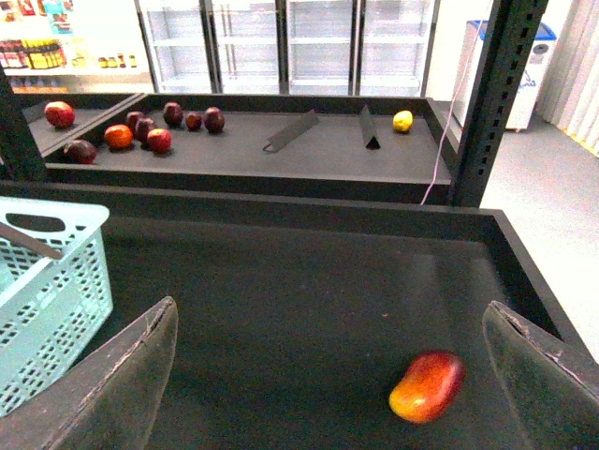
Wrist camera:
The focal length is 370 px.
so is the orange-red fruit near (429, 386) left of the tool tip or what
No.
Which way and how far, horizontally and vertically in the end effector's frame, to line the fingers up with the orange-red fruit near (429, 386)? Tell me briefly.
Shift 5.9 inches right and 12.7 inches down.
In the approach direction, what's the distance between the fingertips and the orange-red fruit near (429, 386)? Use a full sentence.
Measured along the approach axis, the fingertips are short of the orange-red fruit near (429, 386) by 8.7 inches.
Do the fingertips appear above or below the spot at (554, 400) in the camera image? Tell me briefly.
The fingertips appear above the spot at (554, 400) in the camera image.
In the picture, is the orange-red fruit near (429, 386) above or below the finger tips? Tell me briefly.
In the picture, the orange-red fruit near (429, 386) is below the finger tips.
